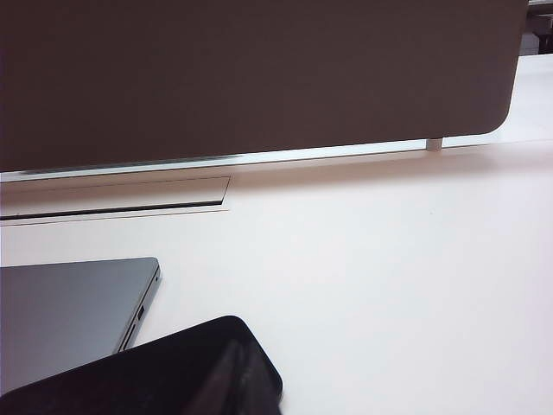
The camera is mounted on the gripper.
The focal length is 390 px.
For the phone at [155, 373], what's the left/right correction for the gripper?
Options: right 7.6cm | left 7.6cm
left 7.6cm
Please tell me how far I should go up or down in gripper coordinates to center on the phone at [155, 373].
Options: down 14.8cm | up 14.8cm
down 14.8cm
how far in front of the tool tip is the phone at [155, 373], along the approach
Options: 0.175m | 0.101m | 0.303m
0.101m
